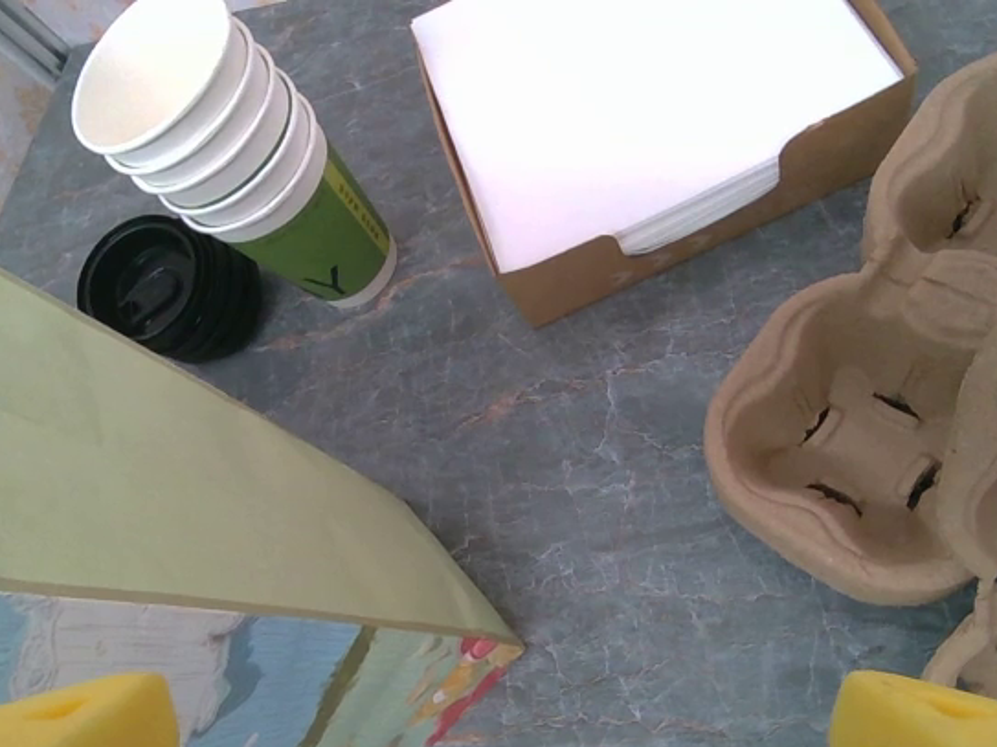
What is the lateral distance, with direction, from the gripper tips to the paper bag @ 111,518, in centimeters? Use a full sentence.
The left-right offset of the paper bag @ 111,518 with respect to the end effector is 7.9 cm to the left.
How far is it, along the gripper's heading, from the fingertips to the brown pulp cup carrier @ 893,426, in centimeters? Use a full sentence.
In the pointing direction, the distance still to close between the jaws and the brown pulp cup carrier @ 893,426 is 18.7 cm.
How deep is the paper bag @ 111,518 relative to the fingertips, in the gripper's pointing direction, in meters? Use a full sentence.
To be level with the paper bag @ 111,518, the gripper must still advance 0.054 m.
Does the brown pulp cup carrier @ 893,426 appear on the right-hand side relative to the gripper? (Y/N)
Y
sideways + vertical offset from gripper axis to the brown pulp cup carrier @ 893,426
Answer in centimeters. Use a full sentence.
The in-plane displacement from the gripper axis to the brown pulp cup carrier @ 893,426 amounts to 15.6 cm to the right and 4.9 cm down.
